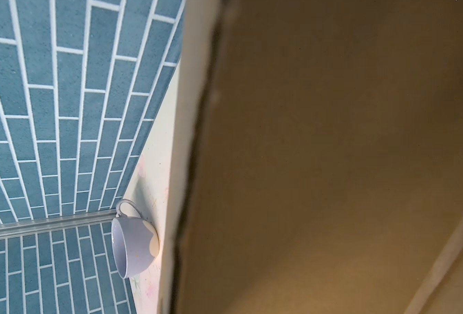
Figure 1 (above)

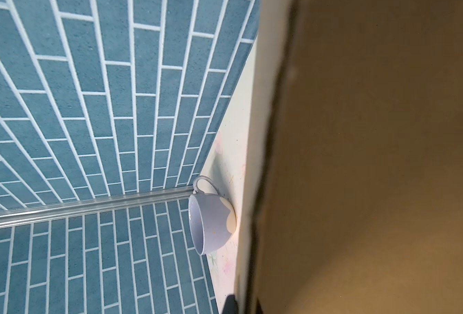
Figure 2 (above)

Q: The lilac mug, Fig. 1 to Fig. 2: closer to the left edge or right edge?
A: right edge
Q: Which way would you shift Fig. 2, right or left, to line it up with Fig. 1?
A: left
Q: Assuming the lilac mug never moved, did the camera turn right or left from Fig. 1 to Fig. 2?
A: left
